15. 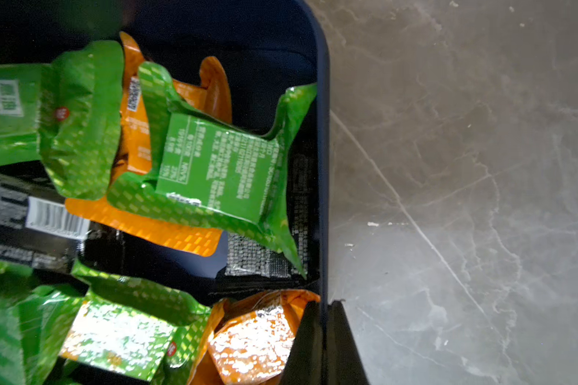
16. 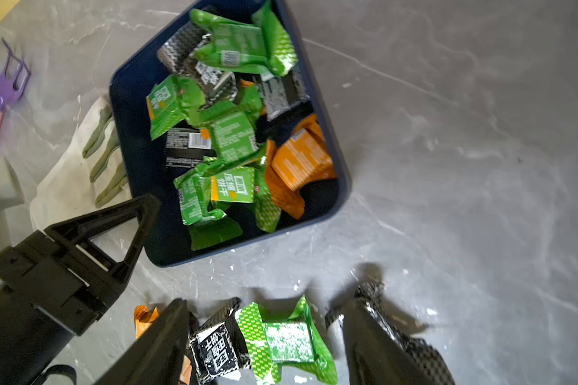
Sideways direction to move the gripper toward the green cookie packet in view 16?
left
